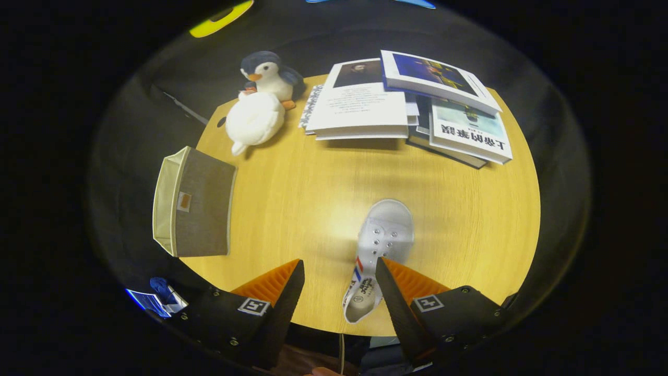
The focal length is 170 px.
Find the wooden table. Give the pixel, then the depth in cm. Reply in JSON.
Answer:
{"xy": [313, 188], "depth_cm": 33.1}

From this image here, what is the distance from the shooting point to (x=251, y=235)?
1.122ft

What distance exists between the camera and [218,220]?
1.087 ft

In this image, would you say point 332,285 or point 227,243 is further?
point 227,243

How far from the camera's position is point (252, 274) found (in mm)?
316

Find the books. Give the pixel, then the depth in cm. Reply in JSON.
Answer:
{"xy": [407, 104], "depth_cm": 22.7}

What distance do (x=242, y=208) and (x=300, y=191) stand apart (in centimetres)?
16.7

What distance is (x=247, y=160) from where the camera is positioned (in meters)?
0.406

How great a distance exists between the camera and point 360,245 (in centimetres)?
24.6

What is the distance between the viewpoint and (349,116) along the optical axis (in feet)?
0.795

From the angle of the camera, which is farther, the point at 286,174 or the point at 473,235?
the point at 286,174

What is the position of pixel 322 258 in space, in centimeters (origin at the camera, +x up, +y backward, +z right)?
(-13.1, -28.8, -3.2)

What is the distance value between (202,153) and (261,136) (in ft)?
0.490

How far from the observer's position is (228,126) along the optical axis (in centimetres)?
31.7

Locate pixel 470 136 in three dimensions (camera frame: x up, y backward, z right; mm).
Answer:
(111, -205, 215)

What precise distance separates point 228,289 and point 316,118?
52.0 cm

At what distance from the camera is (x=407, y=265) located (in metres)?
0.246

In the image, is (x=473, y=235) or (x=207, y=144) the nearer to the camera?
(x=473, y=235)

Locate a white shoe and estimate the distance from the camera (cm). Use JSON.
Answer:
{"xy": [383, 245], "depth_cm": 23.5}

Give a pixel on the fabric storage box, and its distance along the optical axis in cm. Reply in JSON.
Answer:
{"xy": [201, 209], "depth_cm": 28.1}

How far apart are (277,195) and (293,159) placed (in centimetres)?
9.8
